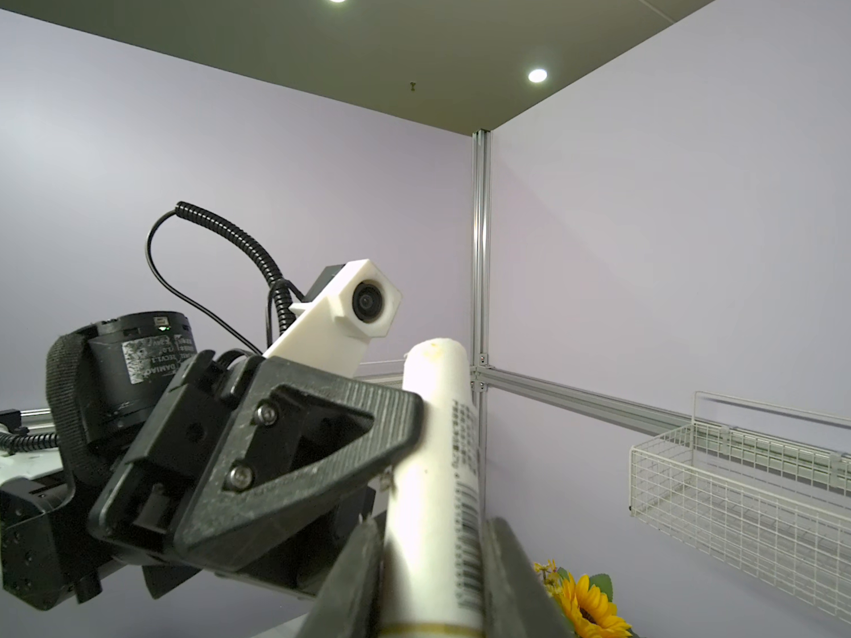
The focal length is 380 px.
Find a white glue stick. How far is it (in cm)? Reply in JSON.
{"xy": [432, 574], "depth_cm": 7.5}
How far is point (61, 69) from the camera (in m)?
0.562
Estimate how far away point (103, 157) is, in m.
0.591
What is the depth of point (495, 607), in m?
0.074
